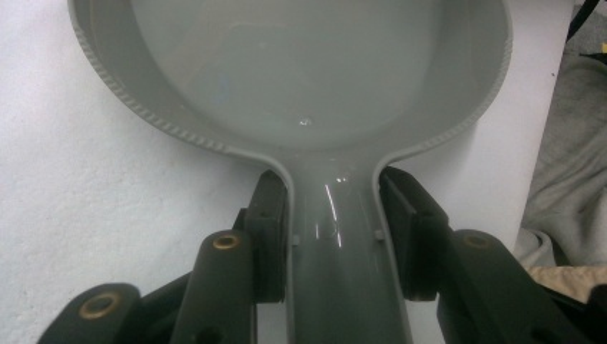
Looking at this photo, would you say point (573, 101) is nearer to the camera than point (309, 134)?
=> Nope
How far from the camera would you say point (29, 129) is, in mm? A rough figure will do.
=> Around 119 millimeters
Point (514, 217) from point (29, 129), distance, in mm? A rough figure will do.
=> Around 204 millimeters
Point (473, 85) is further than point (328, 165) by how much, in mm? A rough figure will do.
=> Around 24 millimeters
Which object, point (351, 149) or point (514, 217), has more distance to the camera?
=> Point (514, 217)
